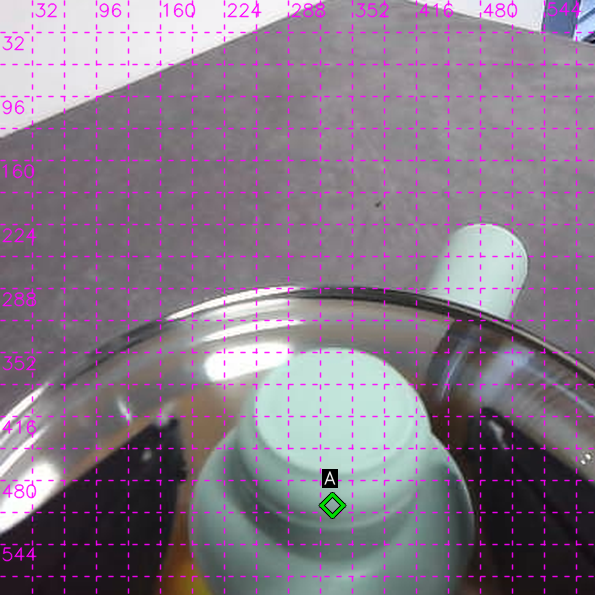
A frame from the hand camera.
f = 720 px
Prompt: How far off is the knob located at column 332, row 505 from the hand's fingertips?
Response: around 1.3 inches

